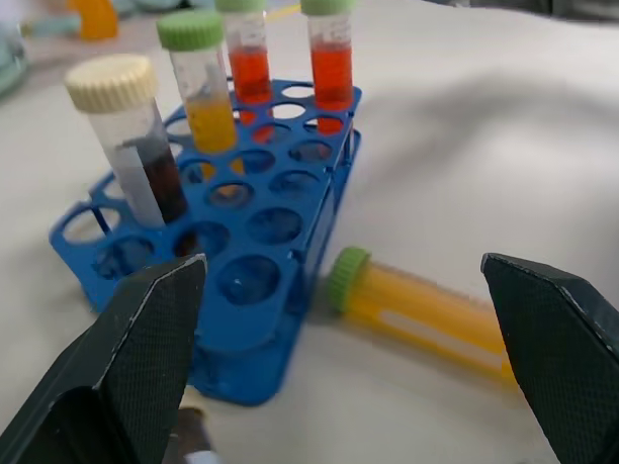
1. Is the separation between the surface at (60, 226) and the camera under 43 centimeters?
Yes
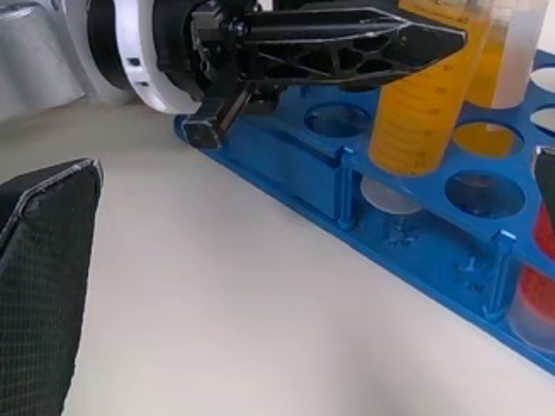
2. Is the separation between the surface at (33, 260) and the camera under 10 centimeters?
Yes
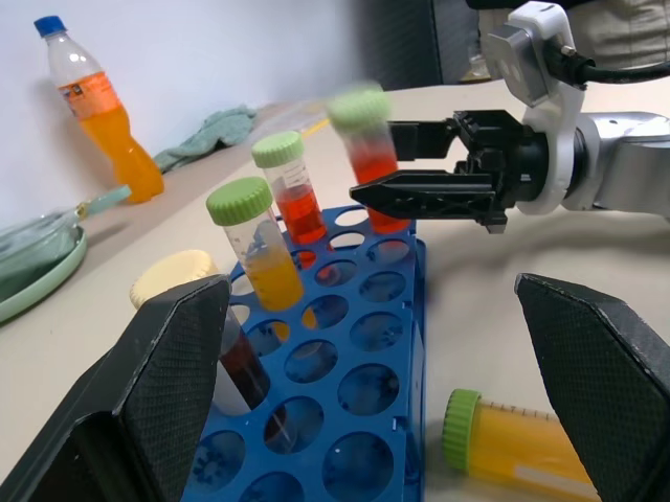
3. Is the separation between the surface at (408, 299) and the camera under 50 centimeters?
Yes
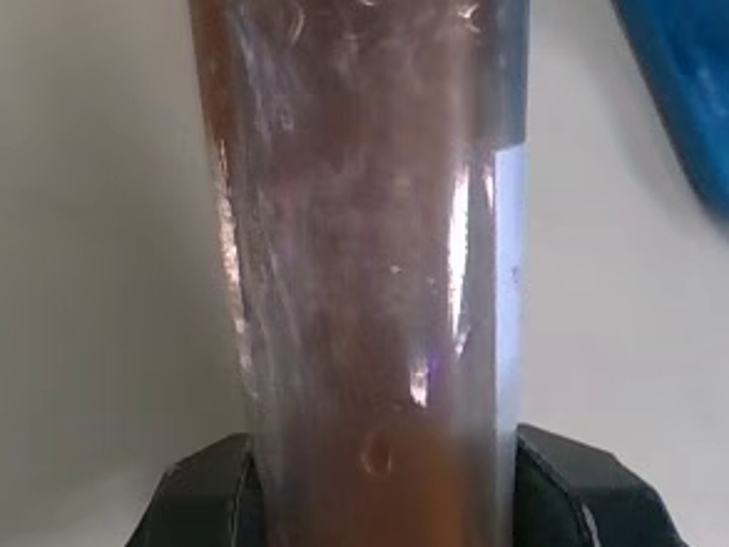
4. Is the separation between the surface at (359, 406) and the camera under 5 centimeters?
No
